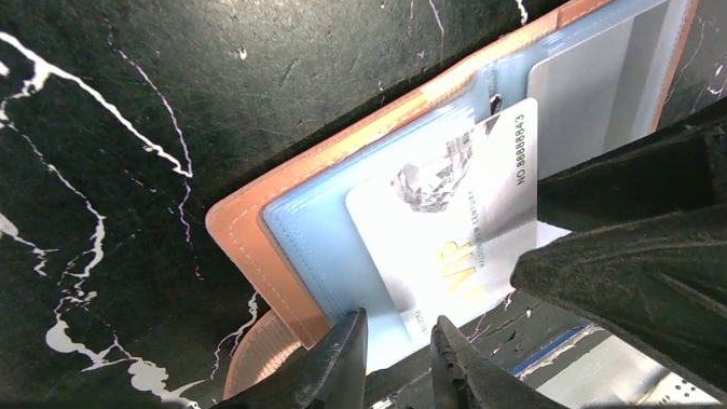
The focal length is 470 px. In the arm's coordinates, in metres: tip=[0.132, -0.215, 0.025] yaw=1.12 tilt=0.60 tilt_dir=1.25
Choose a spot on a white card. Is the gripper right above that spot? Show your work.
White card: pixel (443, 215)
Spot straight below the gripper: (389, 308)
Offset right in the picture ~ 0.018 m
Offset up in the picture ~ 0.032 m
Picture right, in the arm's axes = (cos(yaw), sin(yaw)) = (cos(1.12), sin(1.12)) = (0.436, 0.900)
Picture up, in the arm's axes = (-sin(yaw), cos(yaw)) = (-0.900, 0.436)
Move = offset right * picture right + offset up * picture up = 0.018 * (0.436, 0.900) + 0.032 * (-0.900, 0.436) = (-0.021, 0.030) m
Goal = tip + move = (0.132, -0.215) + (-0.021, 0.030) = (0.111, -0.185) m
Length of the move = sqrt((-0.021)**2 + 0.030**2) = 0.037 m
Lined up (within 0.02 m)? 0.037 >= 0.02, so no
